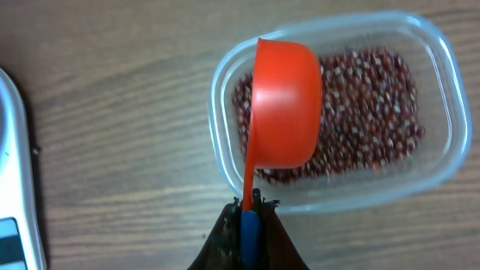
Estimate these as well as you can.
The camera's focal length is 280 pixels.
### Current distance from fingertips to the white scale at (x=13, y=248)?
around 0.26m

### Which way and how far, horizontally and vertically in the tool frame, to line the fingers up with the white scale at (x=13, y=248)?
0.21m to the left; 0.13m down

